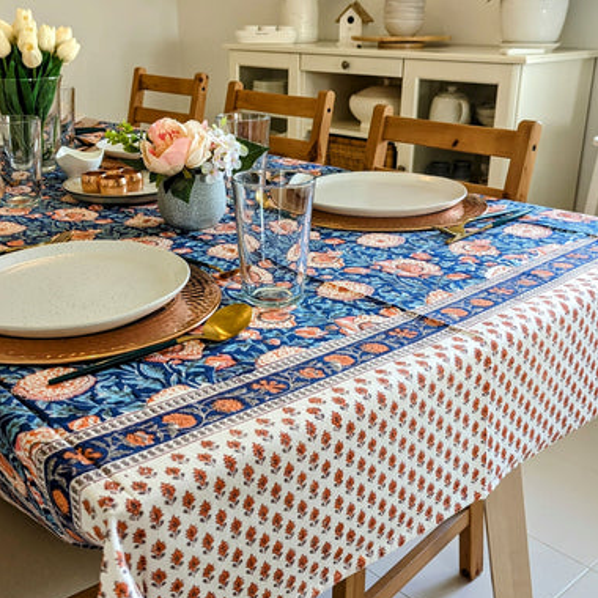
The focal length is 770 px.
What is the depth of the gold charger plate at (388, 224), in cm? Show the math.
Edge pixels: (311, 223), (487, 208)
Real size ≈ 27.9 cm
Size in pixels = √((487 - 311)² + (223 - 208)²) = 177 px
Depth = focal length × real size / size in pixels = 770 × 27.9 / 177 = 121.4 cm
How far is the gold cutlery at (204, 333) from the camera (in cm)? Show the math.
Edge pixels: (50, 385), (246, 303)
Real size ≈ 22.5 cm
Size in pixels = √((246 - 50)² + (385 - 303)²) = 212 px
Depth = focal length × real size / size in pixels = 770 × 22.5 / 212 = 81.7 cm
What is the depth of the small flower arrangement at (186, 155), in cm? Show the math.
Edge pixels: (106, 133), (266, 152)
Real size ≈ 23.5 cm
Size in pixels = √((266 - 106)² + (152 - 133)²) = 161 px
Depth = focal length × real size / size in pixels = 770 × 23.5 / 161 = 112.4 cm
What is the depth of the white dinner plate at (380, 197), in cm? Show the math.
Edge pixels: (313, 194), (467, 194)
Real size ≈ 26.4 cm
Size in pixels = 467 - 313 = 154 px
Depth = focal length × real size / size in pixels = 770 × 26.4 / 154 = 132.0 cm
